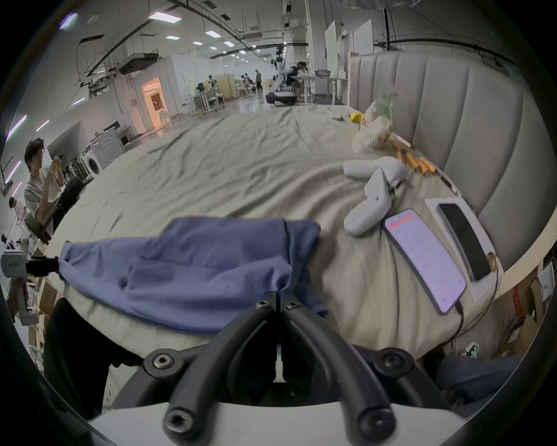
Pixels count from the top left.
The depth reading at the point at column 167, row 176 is 0.4 metres.
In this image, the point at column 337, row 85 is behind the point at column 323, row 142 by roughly 2.5 metres.
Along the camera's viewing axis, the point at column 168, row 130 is 3.8 metres out.
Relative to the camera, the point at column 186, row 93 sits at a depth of 4.5 metres.
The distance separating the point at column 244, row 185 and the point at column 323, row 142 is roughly 0.3 metres.
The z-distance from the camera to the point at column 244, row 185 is 0.3 metres.
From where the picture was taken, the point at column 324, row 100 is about 3.8 metres away.
